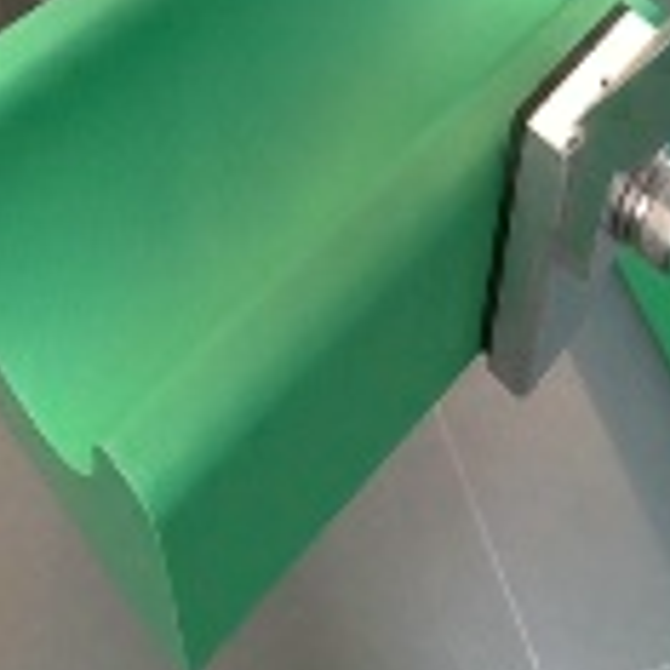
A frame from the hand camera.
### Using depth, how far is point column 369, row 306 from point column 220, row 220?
~3.4 cm

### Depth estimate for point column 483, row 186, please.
~11.7 cm

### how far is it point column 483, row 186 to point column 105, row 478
~5.5 cm

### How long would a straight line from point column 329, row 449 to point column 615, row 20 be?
~5.6 cm

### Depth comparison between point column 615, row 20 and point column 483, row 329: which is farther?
Point column 483, row 329

